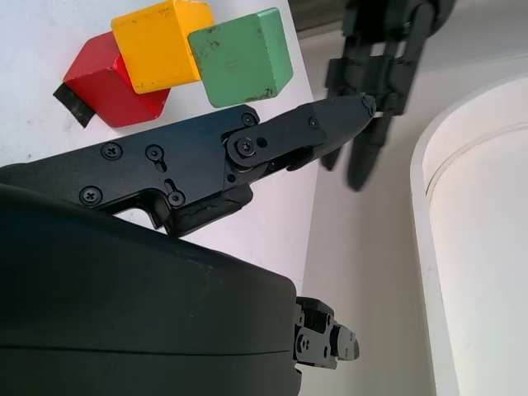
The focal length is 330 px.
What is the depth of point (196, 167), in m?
0.082
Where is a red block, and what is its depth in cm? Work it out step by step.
Pixel: (97, 77)
Opposite edges: (81, 50), (151, 119)
Size in the image = √((151 - 81)² + (119 - 50)²) = 98 px
Real size ≈ 6.9 cm
Distance = focal length · real size / size in the image = 330 · 6.9 / 98 = 23.2 cm
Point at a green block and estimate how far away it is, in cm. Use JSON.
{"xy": [241, 54], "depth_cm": 19.9}
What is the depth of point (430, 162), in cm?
76.0
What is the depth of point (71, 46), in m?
0.235
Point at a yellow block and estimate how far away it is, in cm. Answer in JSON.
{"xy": [151, 35], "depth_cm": 20.1}
